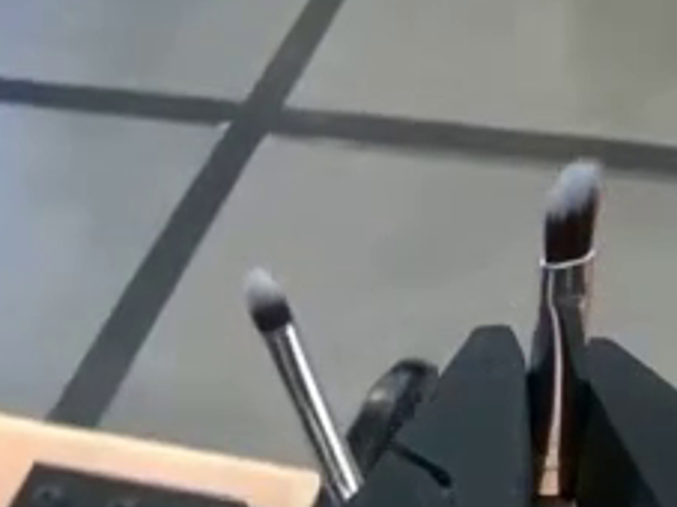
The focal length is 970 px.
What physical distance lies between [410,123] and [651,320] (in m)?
0.56

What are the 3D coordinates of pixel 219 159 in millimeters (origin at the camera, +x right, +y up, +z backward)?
(-191, 158, -1653)

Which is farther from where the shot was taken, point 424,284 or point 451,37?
point 451,37

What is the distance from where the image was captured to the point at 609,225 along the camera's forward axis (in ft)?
4.65

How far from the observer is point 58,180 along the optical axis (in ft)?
5.50

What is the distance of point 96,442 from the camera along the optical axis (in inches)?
10.87

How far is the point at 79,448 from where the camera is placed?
10.85 inches

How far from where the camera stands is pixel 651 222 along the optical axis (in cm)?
140.8

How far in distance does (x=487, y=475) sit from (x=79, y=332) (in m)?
1.42

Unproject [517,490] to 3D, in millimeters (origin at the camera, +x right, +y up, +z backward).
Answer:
(13, -17, -70)

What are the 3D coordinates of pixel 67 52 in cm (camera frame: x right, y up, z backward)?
(-51.4, 39.1, -193.5)

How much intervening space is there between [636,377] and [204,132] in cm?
164.4

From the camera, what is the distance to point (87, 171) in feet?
5.50

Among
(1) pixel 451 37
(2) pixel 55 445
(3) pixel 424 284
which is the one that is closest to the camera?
(2) pixel 55 445

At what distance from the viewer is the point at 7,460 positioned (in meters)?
0.28

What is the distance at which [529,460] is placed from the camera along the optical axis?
7.6 centimetres

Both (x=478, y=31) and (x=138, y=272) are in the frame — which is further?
(x=478, y=31)

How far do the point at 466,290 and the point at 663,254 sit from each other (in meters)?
0.29

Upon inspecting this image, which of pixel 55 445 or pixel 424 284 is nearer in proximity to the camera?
pixel 55 445

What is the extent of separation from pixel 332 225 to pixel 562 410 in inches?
55.73

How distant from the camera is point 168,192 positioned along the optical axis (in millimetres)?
1610

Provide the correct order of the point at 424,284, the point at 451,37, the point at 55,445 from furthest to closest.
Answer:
1. the point at 451,37
2. the point at 424,284
3. the point at 55,445

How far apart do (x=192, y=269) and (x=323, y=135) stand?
0.34m
